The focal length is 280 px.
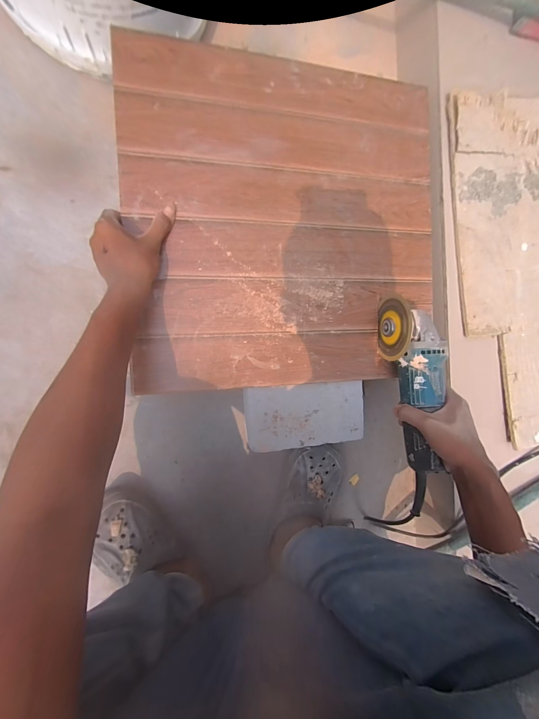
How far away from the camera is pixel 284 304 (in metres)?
0.431

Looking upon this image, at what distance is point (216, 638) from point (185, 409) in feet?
0.984

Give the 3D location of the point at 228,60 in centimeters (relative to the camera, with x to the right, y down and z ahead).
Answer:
(-6.1, -44.1, 41.1)

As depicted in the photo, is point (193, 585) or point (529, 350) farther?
point (529, 350)

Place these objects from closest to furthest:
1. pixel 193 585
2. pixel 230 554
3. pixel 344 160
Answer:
1. pixel 193 585
2. pixel 344 160
3. pixel 230 554

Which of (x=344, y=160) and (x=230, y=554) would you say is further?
(x=230, y=554)

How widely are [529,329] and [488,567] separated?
0.487 meters

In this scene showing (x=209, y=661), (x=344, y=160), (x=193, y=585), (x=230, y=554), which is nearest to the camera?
(x=209, y=661)

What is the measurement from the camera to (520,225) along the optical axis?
500mm

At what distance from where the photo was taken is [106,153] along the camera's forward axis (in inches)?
17.68

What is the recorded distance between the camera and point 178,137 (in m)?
0.397

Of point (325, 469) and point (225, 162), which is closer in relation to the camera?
point (225, 162)

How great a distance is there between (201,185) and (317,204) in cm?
18.1

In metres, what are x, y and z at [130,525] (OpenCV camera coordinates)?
(-0.212, 0.253, 0.425)

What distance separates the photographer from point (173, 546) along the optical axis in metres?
0.438

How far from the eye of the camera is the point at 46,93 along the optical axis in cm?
43.8

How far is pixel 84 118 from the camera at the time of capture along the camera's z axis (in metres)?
0.447

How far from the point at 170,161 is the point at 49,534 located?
1.485ft

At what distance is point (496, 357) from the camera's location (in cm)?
50.1

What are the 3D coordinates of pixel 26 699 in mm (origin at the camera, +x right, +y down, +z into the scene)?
(-125, 175, 143)

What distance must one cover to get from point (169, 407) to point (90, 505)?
23.6 cm

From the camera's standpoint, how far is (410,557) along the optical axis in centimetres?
27.3

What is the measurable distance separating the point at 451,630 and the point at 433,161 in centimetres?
62.9
